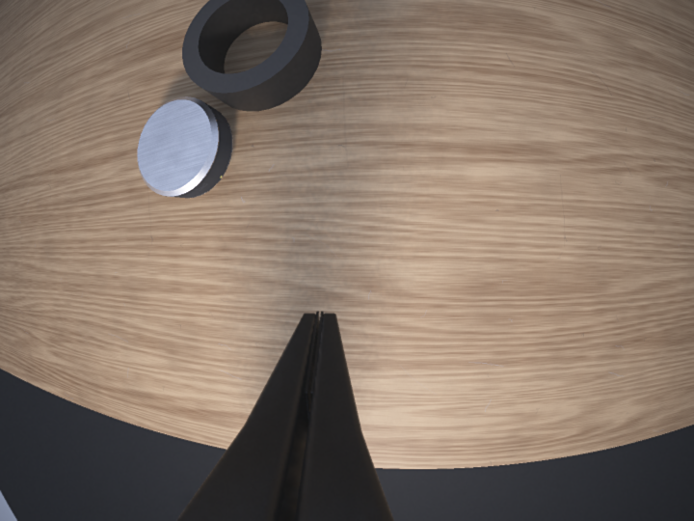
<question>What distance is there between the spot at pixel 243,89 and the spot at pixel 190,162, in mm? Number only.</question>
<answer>71</answer>
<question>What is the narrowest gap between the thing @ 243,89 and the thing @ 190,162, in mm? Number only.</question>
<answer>9</answer>
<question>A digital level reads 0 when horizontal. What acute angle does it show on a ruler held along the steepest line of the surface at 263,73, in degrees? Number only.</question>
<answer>0</answer>
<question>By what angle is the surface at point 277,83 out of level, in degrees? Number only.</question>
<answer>90</answer>
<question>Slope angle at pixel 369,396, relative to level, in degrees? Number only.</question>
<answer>0</answer>
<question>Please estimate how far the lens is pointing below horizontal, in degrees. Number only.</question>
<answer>80</answer>
